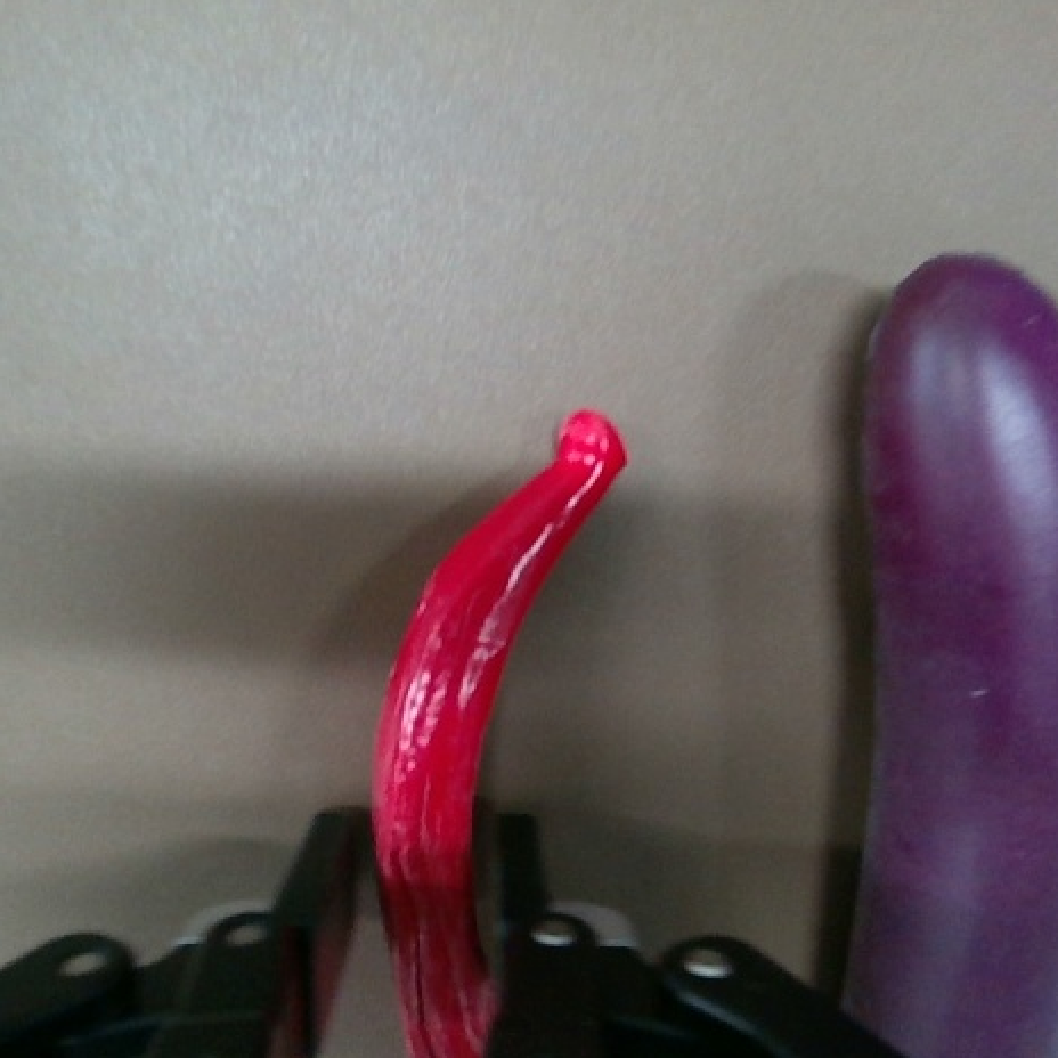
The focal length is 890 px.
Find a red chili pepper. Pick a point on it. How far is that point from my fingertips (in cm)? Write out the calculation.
Where the fingertips would meet: at (423, 868), depth ≈ 16.4 cm
Red chili pepper: at (468, 685), depth ≈ 13.8 cm
Ahead = object depth − fingertip depth = 13.8 − 16.4 = -2.6 cm
Right of the fingertips ≈ 0.9 cm
Down from the fingertips ≈ -3.9 cm
Total distance = √(ahead² + right² + down²) = √((-2.6)² + 0.9² + (-3.9)²) = 4.8 cm
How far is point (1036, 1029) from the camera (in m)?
0.143
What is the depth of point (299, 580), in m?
0.147
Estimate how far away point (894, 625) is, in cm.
14.2
